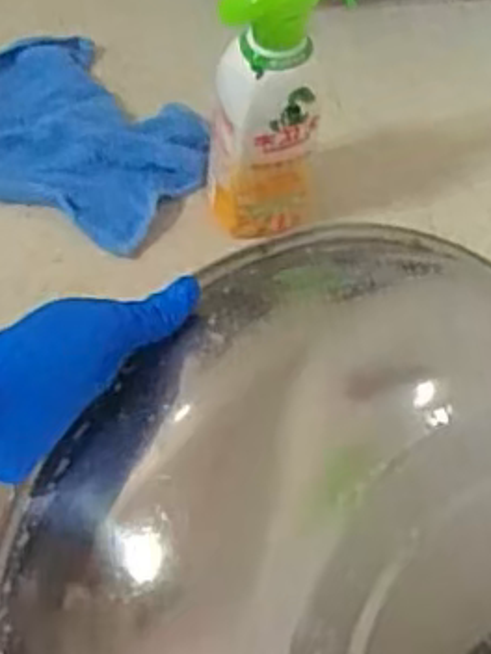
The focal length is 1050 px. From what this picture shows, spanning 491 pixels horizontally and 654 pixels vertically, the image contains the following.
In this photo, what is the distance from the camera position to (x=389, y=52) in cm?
87.1

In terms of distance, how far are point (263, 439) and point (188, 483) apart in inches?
1.53

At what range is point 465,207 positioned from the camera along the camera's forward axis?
0.818 meters

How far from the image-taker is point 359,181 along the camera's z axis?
819mm

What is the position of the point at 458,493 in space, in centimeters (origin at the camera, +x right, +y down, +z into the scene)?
(9.0, 7.1, 47.7)

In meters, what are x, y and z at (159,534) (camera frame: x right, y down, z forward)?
(-0.040, 0.092, 0.478)

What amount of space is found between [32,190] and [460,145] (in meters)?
0.332

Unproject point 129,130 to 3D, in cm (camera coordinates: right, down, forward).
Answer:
(-8.7, -14.7, 76.9)

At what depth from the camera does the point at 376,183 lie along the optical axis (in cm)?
81.9

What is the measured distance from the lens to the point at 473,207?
817mm

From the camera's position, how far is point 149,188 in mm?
760

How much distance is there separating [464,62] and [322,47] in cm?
11.6

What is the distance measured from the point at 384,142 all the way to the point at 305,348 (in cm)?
38.9

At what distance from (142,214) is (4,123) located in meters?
0.141

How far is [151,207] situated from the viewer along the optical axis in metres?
0.739

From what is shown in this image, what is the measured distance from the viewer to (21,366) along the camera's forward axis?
447 millimetres

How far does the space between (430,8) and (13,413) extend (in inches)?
24.28

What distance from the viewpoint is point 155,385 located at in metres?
0.470
